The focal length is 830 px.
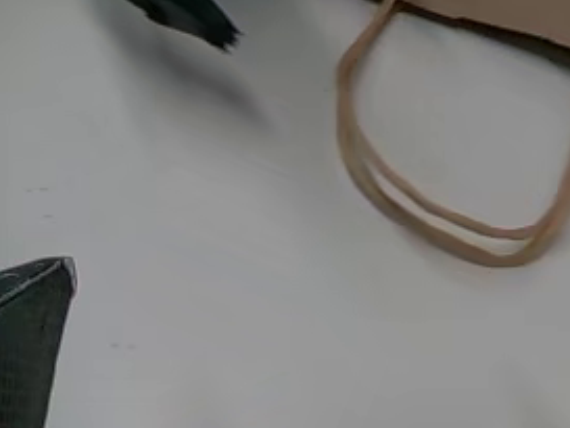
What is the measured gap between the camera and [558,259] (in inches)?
9.05

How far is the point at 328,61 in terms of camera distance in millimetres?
271

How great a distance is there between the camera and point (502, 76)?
268mm

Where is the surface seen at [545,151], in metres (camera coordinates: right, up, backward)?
(0.080, 0.019, -0.251)

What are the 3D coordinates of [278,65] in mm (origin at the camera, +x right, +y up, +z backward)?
(-2, 48, -269)

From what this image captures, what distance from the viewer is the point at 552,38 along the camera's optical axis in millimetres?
259

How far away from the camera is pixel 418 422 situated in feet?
0.671

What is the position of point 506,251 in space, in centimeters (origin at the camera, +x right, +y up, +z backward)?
(6.2, -1.1, -23.2)

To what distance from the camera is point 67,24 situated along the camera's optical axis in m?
0.277

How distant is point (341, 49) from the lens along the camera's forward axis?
0.900 feet

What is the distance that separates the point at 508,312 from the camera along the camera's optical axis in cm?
22.1

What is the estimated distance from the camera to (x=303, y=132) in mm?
254
